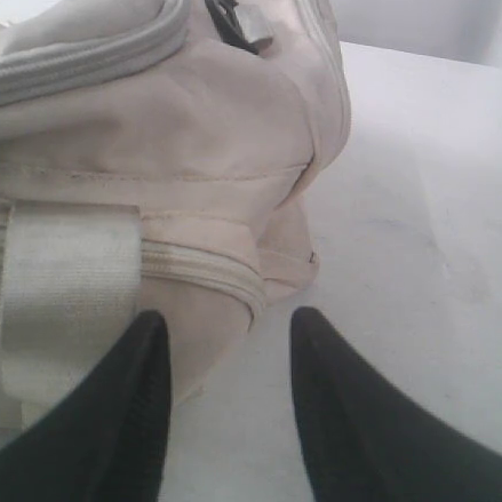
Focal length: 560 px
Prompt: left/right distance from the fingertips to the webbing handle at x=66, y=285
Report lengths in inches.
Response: That's 1.9 inches left.

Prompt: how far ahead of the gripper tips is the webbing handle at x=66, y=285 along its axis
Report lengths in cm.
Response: About 5.3 centimetres, forward only.

